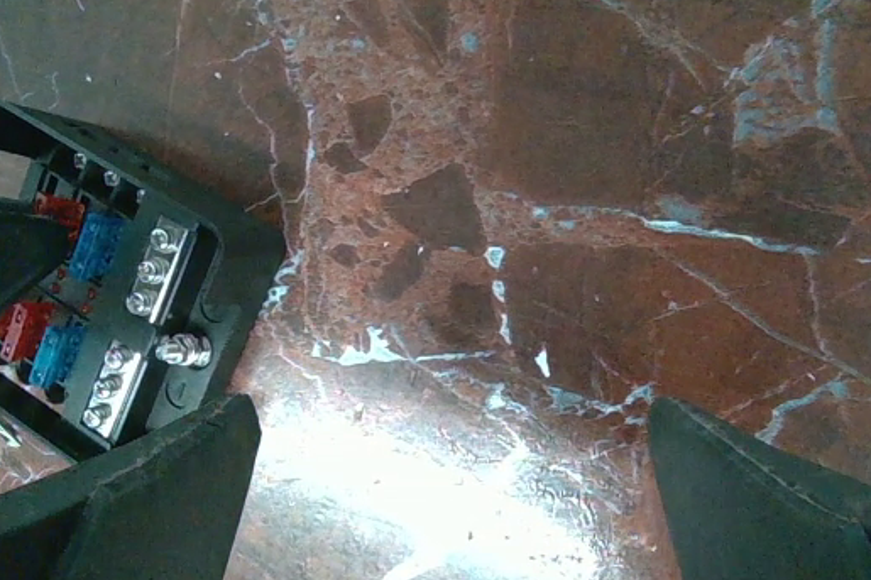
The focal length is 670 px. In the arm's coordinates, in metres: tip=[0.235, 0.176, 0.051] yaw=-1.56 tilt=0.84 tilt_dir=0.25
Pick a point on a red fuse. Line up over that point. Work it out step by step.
Red fuse: at (29, 323)
Where the gripper would land: (475, 382)
Error right in the image ≈ -0.132 m
Error up in the image ≈ 0.016 m
Image right, in the arm's axes = (cos(yaw), sin(yaw)) = (cos(-1.56), sin(-1.56)) = (0.011, -1.000)
Image up, in the arm's axes = (-sin(yaw), cos(yaw)) = (1.000, 0.011)
Move = error right * image right + error up * image up = -0.132 * (0.011, -1.000) + 0.016 * (1.000, 0.011) = (0.015, 0.132) m
Goal = tip + move = (0.235, 0.176) + (0.015, 0.132) = (0.250, 0.308) m
Length of the move = sqrt(0.015^2 + 0.132^2) = 0.133 m
Already lined up (within 0.02 m)? 0.133 >= 0.02, so no
